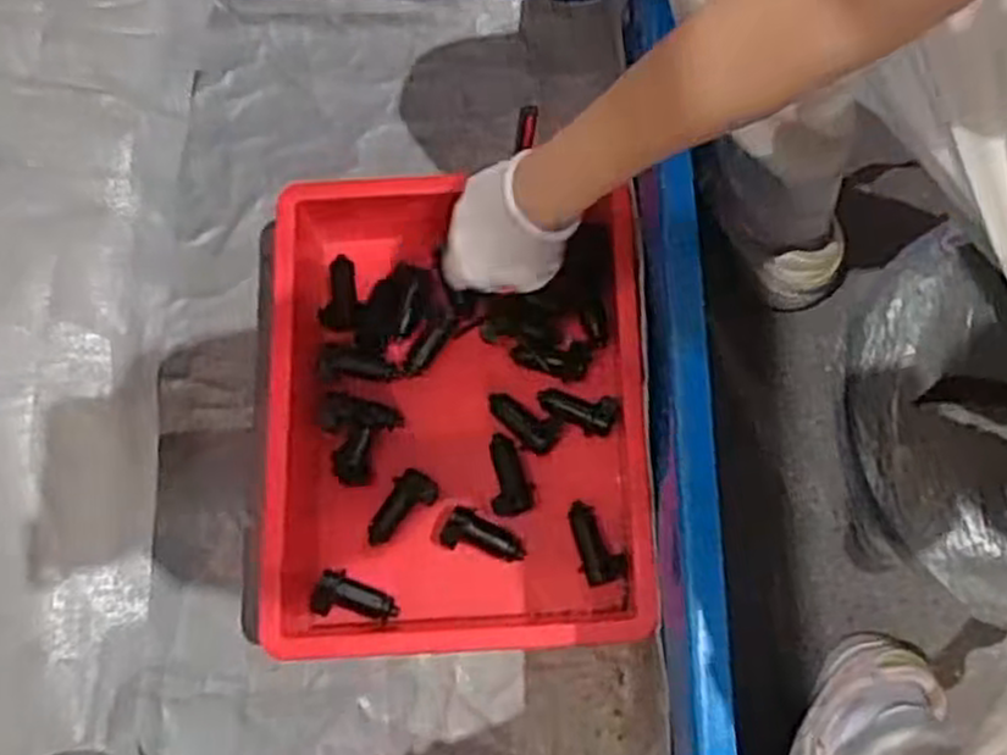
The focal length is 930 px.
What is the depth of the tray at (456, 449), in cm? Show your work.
Edges: (456, 176), (456, 653)
Physical span ≈ 35.9 cm
Span in the image = 653 − 176 = 477 px
Depth = focal length × physical span / span in the image = 930 × 35.9 / 477 = 70.0 cm
